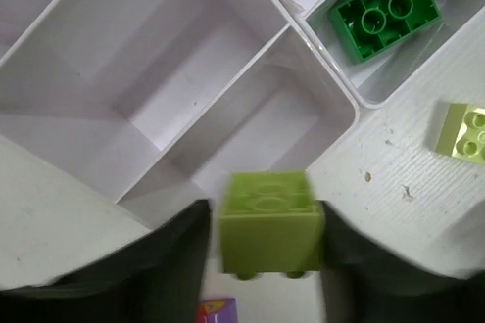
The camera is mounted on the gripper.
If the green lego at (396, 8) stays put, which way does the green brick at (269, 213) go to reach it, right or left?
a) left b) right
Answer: b
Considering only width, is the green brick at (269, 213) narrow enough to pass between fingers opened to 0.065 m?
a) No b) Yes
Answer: b
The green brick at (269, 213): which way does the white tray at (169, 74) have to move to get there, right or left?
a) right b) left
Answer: a
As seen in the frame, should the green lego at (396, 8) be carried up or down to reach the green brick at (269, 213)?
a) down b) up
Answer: a
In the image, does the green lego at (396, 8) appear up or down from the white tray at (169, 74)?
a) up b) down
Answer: a
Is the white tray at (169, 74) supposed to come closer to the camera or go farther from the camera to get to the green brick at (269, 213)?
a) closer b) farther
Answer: a
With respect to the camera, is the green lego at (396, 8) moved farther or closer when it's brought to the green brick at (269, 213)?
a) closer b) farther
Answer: a
